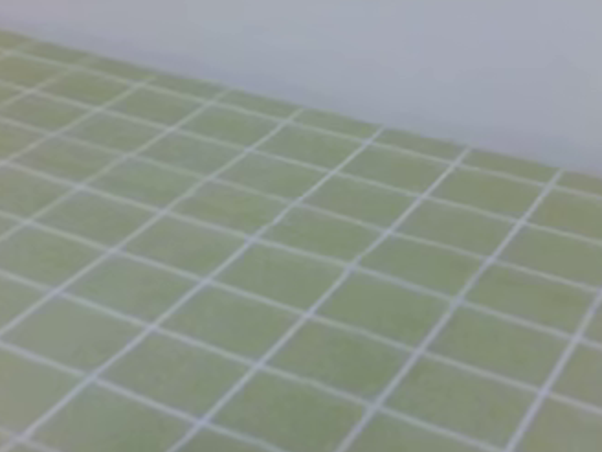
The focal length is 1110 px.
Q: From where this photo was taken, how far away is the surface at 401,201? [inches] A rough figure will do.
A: Approximately 21 in
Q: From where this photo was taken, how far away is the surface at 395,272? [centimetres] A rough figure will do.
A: Approximately 48 cm
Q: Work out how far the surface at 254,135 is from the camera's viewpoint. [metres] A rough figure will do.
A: Approximately 0.59 m
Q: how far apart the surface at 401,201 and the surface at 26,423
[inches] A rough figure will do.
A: Approximately 9 in
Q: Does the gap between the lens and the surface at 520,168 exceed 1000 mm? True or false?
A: False
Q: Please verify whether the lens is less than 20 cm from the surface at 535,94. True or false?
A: False
